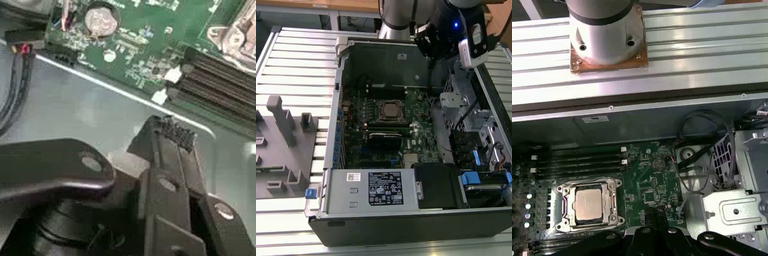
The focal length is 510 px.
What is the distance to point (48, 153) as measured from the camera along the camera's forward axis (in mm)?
111

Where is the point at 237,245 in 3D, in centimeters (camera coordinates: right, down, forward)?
(2.5, 2.7, 11.4)

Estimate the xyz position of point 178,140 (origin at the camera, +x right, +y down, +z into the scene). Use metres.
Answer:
(0.015, 0.004, 0.156)

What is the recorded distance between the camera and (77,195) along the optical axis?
4.24 inches

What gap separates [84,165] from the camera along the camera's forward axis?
0.11 meters

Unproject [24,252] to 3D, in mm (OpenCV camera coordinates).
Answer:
(-23, 27, 109)

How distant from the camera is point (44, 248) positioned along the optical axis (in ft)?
0.36

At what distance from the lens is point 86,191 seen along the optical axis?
10.9cm

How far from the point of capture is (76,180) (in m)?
0.11

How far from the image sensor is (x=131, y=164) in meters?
0.14

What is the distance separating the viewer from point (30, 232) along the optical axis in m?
0.11

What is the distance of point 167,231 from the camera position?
0.10 m
